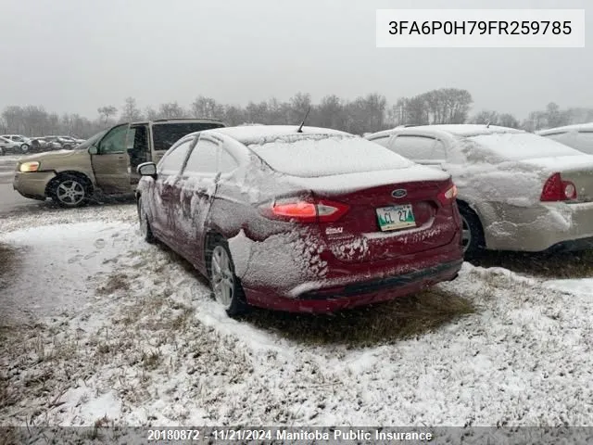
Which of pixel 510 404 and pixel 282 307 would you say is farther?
pixel 282 307

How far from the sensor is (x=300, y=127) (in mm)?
4062

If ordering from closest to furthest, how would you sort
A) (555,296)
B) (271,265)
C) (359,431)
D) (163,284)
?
(359,431) → (271,265) → (555,296) → (163,284)

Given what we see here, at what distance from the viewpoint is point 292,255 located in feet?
9.29

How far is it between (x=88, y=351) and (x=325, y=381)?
5.33ft

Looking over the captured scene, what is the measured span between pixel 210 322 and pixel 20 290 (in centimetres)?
210

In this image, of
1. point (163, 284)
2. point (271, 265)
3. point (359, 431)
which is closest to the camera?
point (359, 431)

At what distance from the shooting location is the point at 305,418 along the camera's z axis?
237 centimetres

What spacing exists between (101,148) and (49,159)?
1.03 meters

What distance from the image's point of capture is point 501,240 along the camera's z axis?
4.34 metres

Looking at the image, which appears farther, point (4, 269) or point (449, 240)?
point (4, 269)

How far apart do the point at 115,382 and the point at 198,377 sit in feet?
1.60

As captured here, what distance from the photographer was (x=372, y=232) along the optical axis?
2895 mm

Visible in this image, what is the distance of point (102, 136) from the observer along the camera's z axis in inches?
378

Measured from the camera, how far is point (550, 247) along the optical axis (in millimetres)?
4059

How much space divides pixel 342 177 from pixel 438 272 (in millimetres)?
936

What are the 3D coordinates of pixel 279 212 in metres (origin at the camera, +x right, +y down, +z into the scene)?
(-0.11, -0.06, 2.87)

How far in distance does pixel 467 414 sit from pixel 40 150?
4638 cm

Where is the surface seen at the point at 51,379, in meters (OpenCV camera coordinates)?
(-1.48, 0.95, 2.78)

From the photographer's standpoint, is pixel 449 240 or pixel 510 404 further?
pixel 449 240

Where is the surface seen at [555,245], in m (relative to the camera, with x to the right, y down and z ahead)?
(2.27, 0.20, 4.04)

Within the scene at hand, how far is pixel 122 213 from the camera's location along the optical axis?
27.1 ft

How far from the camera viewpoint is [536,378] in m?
2.60
